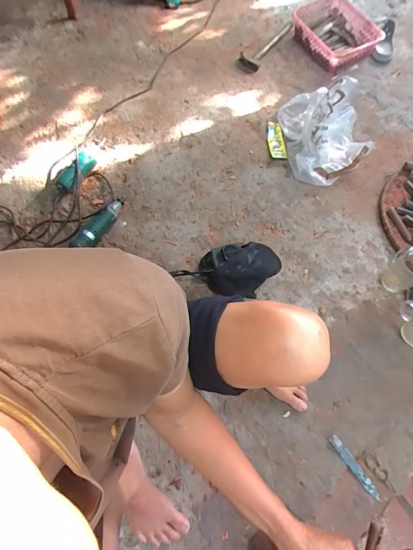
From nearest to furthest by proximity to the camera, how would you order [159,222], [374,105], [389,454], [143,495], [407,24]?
1. [143,495]
2. [389,454]
3. [159,222]
4. [374,105]
5. [407,24]

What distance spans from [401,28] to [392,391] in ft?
4.561

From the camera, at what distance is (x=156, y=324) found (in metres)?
0.204

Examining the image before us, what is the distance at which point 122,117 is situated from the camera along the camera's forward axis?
0.920m

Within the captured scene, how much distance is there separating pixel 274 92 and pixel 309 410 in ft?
3.460

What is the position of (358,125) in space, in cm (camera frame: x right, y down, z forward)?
(52.8, -51.8, 100.7)

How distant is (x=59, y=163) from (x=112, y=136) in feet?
0.585

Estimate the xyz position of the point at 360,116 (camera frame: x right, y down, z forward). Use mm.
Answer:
(538, -553, 1014)

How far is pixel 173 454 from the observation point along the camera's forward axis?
630 millimetres

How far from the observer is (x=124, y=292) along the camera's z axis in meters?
0.195

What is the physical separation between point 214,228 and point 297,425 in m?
0.540

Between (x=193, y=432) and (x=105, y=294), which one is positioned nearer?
(x=105, y=294)

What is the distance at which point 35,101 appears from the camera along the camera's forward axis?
86.2cm

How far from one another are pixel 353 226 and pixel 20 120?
3.377ft

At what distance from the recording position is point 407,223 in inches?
33.04

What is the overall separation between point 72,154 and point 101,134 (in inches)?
4.44

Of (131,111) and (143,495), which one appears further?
(131,111)

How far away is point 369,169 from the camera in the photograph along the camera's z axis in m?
0.948

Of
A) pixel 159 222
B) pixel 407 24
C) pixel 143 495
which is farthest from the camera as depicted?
pixel 407 24

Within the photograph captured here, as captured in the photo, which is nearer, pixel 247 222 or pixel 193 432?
pixel 193 432

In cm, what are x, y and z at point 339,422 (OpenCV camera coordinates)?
(29.7, 32.9, 64.7)

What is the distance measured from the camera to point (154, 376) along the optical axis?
0.231 metres

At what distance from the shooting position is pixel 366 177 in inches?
36.84
